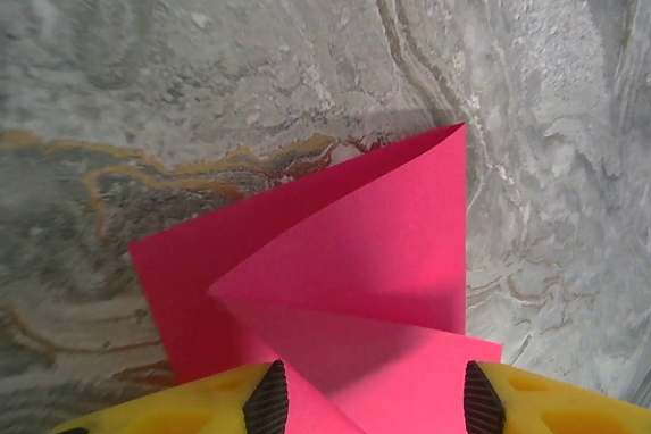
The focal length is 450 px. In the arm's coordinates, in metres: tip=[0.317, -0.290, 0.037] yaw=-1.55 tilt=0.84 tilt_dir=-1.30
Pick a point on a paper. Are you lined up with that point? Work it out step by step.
Paper: pixel (330, 274)
Going straight down, the gripper lands at: (322, 355)
Gap right in the picture ≈ 0.004 m
Gap up in the picture ≈ 0.019 m
Picture right, in the arm's axes = (cos(yaw), sin(yaw)) = (cos(-1.55), sin(-1.55)) = (0.021, -1.000)
Picture up, in the arm's axes = (-sin(yaw), cos(yaw)) = (1.000, 0.021)
Move = gap right × picture right + gap up × picture up = 0.004 × (0.021, -1.000) + 0.019 × (1.000, 0.021) = (0.019, -0.004) m
Target = tip + move = (0.317, -0.290) + (0.019, -0.004) = (0.336, -0.294) m
Length of the move = √(0.019² + (-0.004)²) = 0.019 m
Lined up (within 0.02 m)? 0.019 < 0.02, so yes
